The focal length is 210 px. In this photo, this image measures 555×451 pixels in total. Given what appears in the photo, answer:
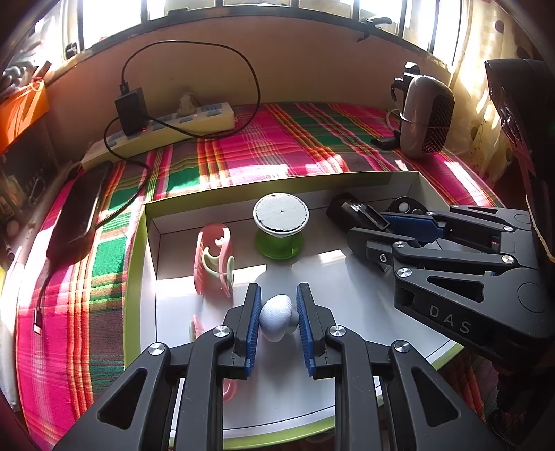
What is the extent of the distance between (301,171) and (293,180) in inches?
2.83

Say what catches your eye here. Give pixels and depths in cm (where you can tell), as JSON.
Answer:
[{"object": "small white egg-shaped knob", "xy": [275, 321], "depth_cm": 9.6}, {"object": "power strip", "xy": [165, 131], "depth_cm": 24.4}, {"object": "pink clip", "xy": [212, 256], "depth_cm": 12.8}, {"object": "grey mesh-fronted appliance", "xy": [425, 116]}, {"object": "dark phone", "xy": [79, 208]}]

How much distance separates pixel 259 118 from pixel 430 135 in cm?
26.5

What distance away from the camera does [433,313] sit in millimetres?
65

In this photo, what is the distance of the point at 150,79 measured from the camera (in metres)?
0.258

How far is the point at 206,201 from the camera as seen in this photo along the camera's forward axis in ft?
0.464

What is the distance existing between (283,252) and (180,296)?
74mm

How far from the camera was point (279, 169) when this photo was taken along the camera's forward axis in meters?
0.210

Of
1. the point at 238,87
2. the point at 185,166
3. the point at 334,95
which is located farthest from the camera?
the point at 334,95

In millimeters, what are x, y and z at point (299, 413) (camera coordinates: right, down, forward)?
(12, 95, 85)

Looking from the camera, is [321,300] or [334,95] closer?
[321,300]

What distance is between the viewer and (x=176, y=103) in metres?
0.313

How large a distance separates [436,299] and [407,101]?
28.2 centimetres

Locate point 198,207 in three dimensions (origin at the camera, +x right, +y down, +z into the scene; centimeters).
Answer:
(-5.5, -2.0, 14.3)

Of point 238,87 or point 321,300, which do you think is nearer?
point 321,300

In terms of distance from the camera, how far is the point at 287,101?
1.256 ft

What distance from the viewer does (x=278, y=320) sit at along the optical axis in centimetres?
9.6

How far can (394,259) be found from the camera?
0.326ft
